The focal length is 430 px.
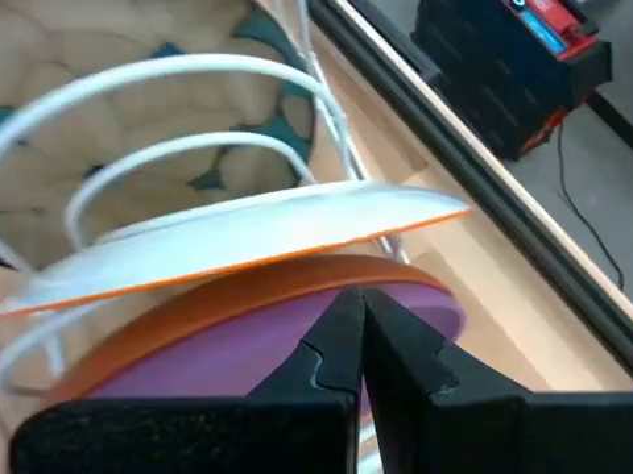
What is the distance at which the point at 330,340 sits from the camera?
75 millimetres

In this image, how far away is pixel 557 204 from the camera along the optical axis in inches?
50.26

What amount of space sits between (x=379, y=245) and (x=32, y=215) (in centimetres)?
21.6

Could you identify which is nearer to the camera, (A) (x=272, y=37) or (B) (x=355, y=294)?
(B) (x=355, y=294)

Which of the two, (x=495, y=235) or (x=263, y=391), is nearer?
(x=263, y=391)

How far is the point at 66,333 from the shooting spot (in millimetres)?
294

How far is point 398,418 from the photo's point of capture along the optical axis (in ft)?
0.236

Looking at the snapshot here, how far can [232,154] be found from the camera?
263mm

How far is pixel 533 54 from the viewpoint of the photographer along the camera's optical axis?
3.283 ft

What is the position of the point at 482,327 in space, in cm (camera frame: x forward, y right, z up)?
(30.3, 11.9, -6.5)

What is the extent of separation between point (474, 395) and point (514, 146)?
4.282ft

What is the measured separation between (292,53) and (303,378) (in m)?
0.188

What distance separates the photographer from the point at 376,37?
37.6cm

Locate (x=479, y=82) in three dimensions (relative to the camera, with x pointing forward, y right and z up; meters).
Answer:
(1.197, 0.464, 0.441)

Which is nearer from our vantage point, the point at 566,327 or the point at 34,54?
the point at 34,54

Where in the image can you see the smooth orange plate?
[243,285]

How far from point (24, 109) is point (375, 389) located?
0.679 ft

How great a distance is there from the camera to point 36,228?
243mm
